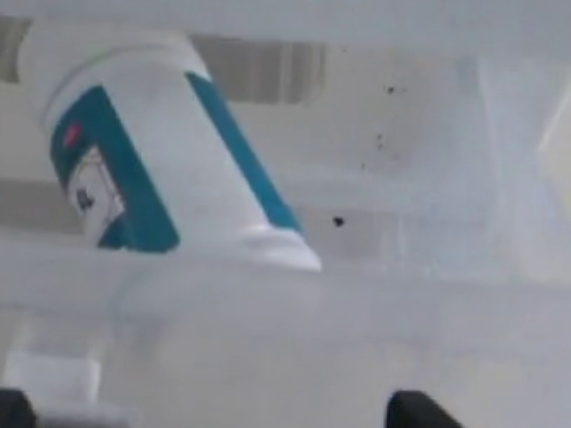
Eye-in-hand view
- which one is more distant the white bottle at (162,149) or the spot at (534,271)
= spot at (534,271)
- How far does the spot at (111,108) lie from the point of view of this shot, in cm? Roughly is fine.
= 18
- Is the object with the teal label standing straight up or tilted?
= tilted
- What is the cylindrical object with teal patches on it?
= a white container, like a can or bottle
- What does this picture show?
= A white and teal container lies tilted inside a pale, translucent bin or drawer with a few dark specks on the surface near it, and dark gripper tips show at the bottom edge.
